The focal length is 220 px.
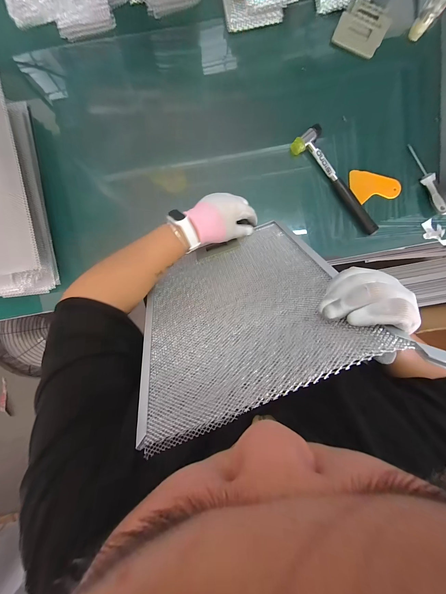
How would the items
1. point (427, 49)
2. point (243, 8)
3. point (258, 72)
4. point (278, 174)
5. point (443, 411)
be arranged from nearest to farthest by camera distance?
point (443, 411) → point (243, 8) → point (427, 49) → point (258, 72) → point (278, 174)

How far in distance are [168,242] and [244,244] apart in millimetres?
149

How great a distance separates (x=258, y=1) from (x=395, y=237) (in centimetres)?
66.0

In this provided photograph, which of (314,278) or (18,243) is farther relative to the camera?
(18,243)

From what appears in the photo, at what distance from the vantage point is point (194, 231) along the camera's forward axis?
0.363 m

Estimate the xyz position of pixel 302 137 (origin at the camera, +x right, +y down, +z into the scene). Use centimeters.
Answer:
(15.6, -31.3, 44.1)

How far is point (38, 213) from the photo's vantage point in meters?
0.429

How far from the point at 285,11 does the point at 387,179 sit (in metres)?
0.373

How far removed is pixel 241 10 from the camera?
40.3 centimetres

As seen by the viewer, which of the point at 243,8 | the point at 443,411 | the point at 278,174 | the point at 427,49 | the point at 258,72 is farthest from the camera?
the point at 278,174

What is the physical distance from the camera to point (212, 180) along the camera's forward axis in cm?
110.3

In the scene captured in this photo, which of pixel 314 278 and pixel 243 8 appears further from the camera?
pixel 243 8

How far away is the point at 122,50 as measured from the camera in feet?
1.566

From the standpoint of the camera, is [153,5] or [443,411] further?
[153,5]

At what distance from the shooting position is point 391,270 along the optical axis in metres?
0.740

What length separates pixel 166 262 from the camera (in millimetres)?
358

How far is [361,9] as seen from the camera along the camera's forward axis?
413mm

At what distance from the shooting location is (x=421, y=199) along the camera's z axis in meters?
0.481

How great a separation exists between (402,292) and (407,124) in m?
0.573

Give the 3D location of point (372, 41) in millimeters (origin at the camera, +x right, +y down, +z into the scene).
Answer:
(285, -485, 427)

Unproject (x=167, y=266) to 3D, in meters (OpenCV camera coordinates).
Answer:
(-0.089, -0.049, 0.362)

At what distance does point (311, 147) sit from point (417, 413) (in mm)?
466

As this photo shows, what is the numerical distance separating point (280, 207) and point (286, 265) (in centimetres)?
81.6
